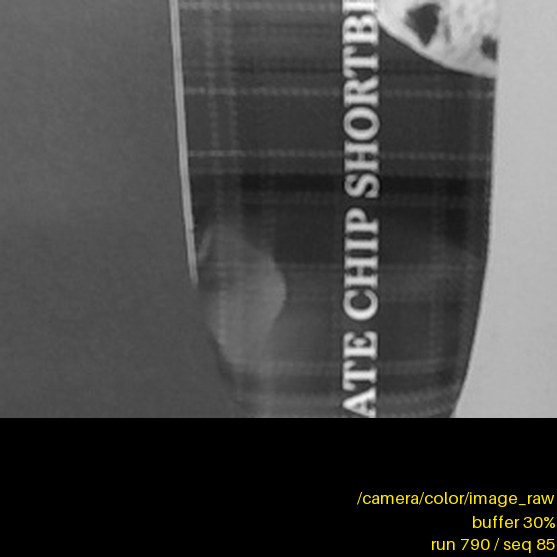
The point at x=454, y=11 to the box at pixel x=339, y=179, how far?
0.024 m

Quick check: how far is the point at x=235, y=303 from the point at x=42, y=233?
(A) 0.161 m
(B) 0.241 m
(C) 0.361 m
A

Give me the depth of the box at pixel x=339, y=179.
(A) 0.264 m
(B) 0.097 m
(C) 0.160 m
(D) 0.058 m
B

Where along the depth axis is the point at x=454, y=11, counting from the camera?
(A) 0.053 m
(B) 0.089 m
B

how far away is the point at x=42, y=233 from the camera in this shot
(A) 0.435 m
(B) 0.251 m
B

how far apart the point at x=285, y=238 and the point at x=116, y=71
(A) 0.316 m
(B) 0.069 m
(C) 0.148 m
C

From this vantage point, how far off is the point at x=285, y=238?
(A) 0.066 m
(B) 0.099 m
B

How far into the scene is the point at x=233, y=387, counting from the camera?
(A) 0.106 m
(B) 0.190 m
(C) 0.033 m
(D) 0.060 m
A

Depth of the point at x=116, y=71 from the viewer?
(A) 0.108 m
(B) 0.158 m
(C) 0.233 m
C

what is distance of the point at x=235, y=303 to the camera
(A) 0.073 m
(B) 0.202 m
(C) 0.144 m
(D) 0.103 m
D

